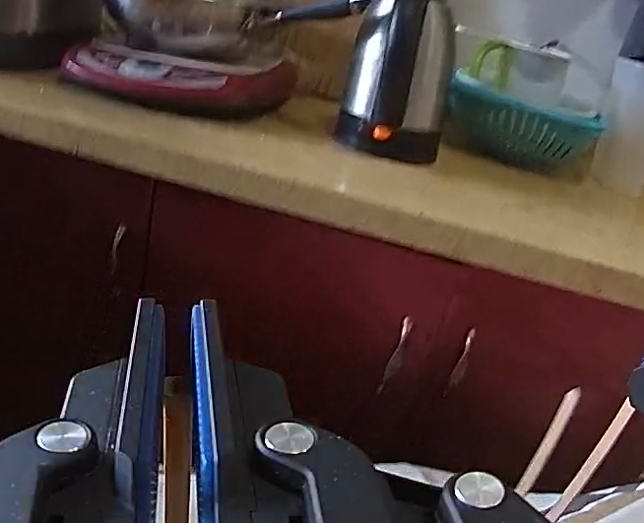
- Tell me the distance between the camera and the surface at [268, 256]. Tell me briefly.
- 689 millimeters from the camera.
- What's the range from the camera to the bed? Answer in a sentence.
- I can't find the bed in this picture.
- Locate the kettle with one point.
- [399, 71]
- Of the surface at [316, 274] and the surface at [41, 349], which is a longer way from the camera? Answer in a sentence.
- The surface at [41, 349], it's more distant.
